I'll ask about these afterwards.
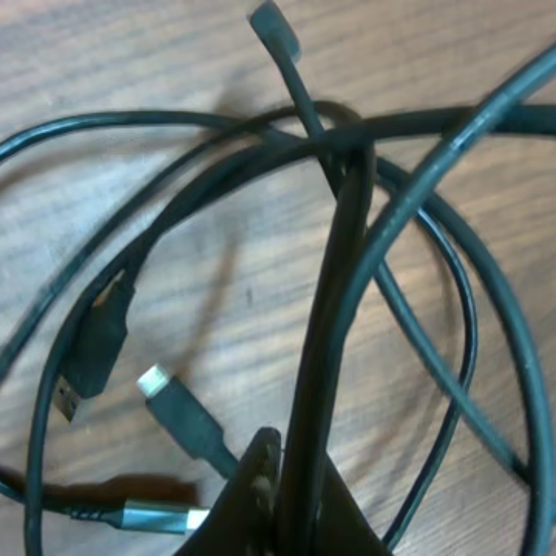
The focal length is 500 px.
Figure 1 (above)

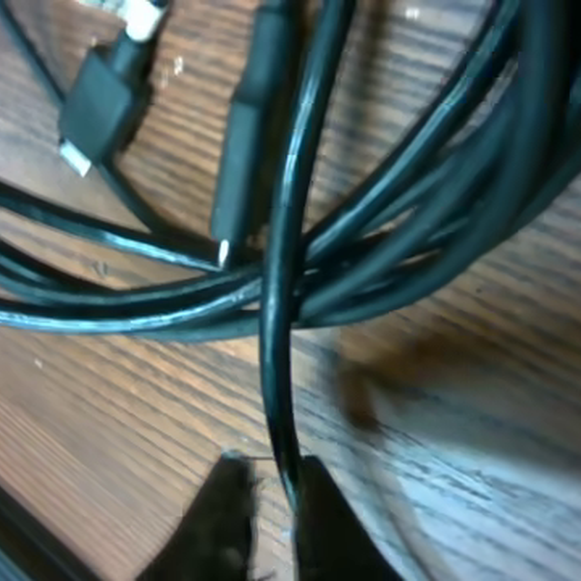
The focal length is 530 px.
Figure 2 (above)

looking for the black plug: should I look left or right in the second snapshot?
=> left
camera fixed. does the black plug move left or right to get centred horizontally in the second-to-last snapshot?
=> right
